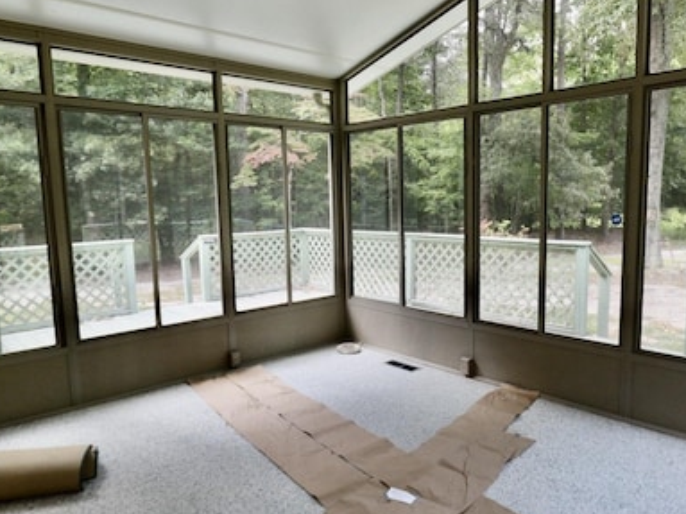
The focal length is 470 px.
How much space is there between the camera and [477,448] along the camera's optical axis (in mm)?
2839

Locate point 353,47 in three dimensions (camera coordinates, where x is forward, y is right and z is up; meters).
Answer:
(4.30, 0.12, 1.93)

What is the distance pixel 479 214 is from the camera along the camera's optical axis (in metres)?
3.91

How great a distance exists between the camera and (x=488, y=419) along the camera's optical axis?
3.20 meters

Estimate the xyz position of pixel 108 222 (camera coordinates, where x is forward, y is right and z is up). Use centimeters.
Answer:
(391, -185, 28)

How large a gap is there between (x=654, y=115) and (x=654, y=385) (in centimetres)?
178

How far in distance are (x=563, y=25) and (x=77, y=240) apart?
13.0 ft

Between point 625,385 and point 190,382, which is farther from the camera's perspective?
point 190,382

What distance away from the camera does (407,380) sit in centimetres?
402

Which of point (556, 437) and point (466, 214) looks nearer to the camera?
point (556, 437)

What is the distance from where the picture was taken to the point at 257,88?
4.52 metres

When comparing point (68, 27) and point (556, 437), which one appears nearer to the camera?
point (556, 437)

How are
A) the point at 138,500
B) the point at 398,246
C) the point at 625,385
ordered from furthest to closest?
1. the point at 398,246
2. the point at 625,385
3. the point at 138,500

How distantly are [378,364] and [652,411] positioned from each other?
2.25m

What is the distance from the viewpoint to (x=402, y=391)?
12.5 feet

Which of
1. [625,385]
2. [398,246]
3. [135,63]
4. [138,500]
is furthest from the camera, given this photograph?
[398,246]

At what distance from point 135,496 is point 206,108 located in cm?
304

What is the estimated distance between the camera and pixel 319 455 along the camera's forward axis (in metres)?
2.89

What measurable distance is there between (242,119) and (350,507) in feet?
11.0

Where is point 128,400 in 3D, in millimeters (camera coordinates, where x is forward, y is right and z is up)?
(3912, -1690, -1142)

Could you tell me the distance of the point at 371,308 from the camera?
4930 millimetres

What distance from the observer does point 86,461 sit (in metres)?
2.76

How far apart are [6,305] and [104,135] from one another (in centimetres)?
144
